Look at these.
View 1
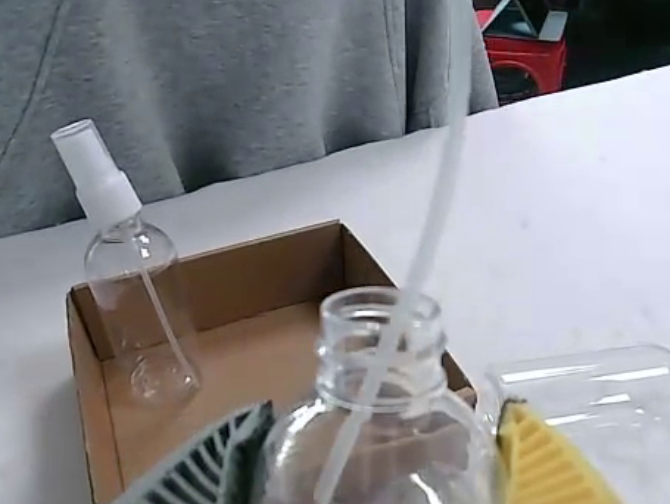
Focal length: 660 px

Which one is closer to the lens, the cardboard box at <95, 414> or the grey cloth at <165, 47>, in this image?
cardboard box
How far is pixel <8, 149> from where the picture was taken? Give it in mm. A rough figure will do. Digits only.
519
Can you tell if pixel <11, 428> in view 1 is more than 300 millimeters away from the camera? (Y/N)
Y
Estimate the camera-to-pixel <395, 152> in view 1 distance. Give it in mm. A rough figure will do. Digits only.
609
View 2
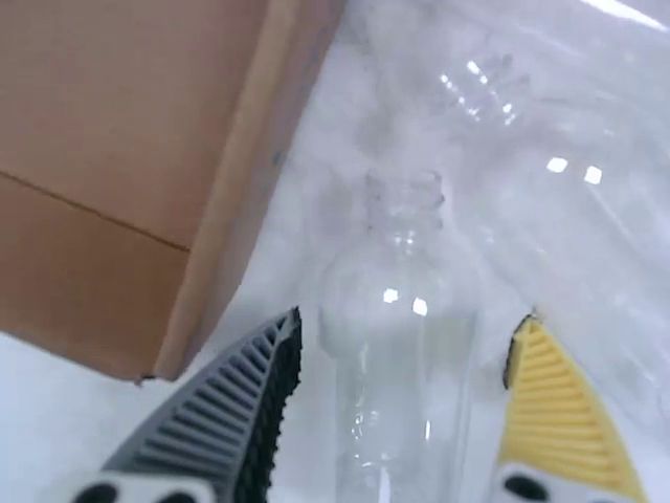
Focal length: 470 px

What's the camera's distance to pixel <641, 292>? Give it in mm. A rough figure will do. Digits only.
135
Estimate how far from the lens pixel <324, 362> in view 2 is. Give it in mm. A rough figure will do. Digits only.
154
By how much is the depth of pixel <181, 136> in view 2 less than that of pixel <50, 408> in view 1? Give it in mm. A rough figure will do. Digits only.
259
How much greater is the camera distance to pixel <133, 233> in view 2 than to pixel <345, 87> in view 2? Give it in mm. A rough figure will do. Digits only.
23
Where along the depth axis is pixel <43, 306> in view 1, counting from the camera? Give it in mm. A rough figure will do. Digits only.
475
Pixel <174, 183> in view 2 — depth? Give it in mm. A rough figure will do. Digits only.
140
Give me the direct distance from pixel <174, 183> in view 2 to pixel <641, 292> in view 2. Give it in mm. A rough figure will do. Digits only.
138
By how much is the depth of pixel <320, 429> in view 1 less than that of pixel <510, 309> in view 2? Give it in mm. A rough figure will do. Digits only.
34
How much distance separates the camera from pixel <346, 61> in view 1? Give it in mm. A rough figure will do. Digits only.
578
